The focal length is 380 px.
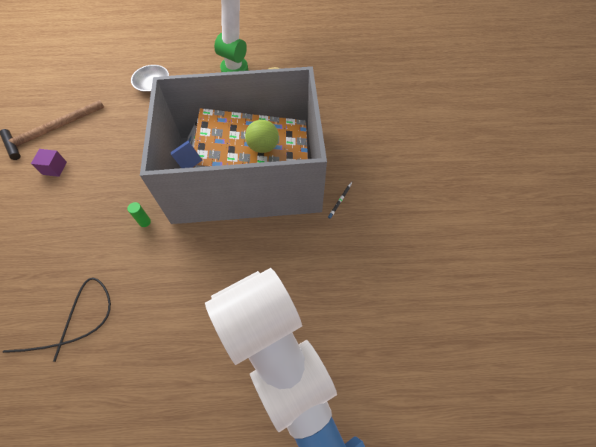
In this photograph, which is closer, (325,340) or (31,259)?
(325,340)

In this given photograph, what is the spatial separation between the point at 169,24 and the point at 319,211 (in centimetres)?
95.6

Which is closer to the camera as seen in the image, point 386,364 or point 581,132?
point 386,364

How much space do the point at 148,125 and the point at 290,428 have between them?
0.697m

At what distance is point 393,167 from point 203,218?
54.7 centimetres

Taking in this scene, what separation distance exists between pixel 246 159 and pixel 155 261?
0.343 meters

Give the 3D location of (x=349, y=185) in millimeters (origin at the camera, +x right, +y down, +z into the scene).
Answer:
(140, -103, 1045)

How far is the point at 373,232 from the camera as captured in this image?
987 millimetres

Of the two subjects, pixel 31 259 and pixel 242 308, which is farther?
pixel 31 259

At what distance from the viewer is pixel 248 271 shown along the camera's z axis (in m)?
0.938

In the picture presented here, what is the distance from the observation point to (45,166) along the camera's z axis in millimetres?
1037

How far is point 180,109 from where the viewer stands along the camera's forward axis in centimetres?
103.8

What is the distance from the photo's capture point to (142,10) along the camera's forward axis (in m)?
1.433

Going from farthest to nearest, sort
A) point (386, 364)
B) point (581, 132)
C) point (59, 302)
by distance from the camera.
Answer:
1. point (581, 132)
2. point (59, 302)
3. point (386, 364)

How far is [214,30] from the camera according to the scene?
1.376 metres

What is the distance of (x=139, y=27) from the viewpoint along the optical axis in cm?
138.8

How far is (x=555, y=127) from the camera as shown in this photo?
1149 mm

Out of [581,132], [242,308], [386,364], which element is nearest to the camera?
[242,308]

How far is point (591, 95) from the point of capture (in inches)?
47.60

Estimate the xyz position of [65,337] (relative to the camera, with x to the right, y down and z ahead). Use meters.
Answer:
(-0.528, 0.260, 0.866)

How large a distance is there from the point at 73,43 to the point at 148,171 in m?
0.889

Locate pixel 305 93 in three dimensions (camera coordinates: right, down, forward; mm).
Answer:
(21, -350, 1025)

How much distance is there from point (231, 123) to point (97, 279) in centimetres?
51.0
